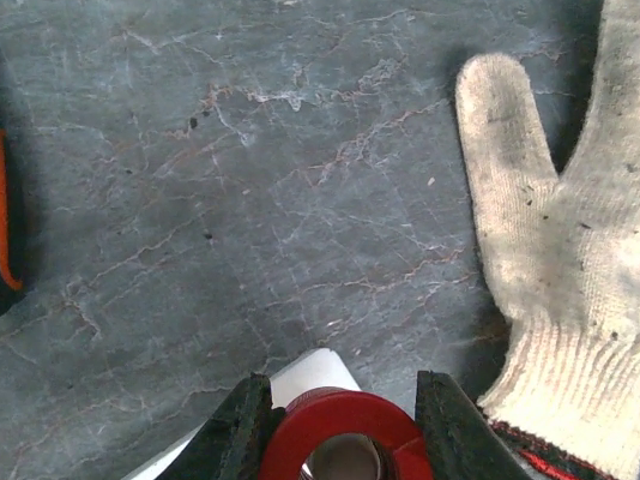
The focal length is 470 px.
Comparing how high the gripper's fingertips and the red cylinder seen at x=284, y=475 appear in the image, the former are higher.
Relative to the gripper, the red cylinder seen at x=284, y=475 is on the left.
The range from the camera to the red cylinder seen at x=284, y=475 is 8 centimeters.
